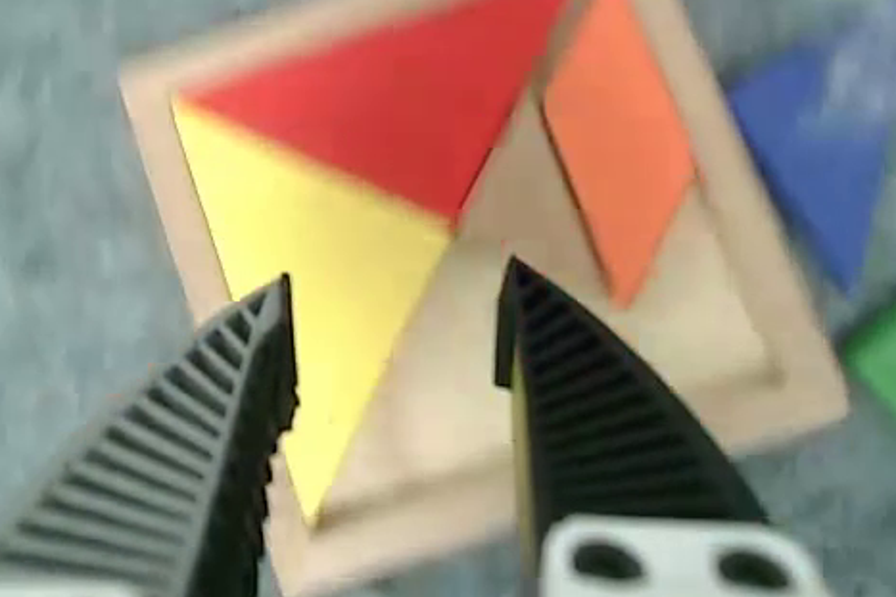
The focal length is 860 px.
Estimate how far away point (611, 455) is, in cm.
9.0
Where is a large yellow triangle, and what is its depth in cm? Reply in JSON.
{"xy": [361, 250], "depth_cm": 18.2}
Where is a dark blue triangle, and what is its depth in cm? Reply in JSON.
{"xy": [812, 110], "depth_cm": 17.4}
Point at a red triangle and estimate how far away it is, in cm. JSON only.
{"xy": [403, 106], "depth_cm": 18.5}
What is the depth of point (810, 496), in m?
0.173
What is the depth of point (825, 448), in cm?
17.4
